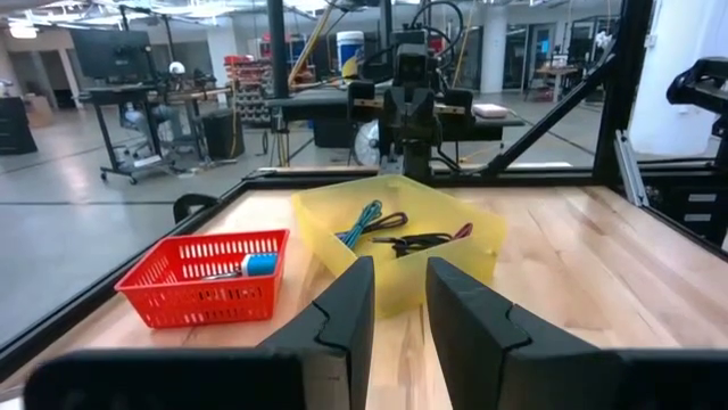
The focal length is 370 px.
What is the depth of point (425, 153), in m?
0.68
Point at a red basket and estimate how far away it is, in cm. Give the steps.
Position in the image: (175, 301)
Opposite edges: (116, 285), (281, 275)
Span in the image = √((281 − 116)² + (285 − 275)²) = 165 px
True span ≈ 16.5 cm
Distance from the camera = focal length × true span / span in the image = 370 × 16.5 / 165 = 37.0 cm
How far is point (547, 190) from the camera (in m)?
0.70
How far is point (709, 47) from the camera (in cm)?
282.9
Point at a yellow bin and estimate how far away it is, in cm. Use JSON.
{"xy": [330, 205], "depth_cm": 54.9}
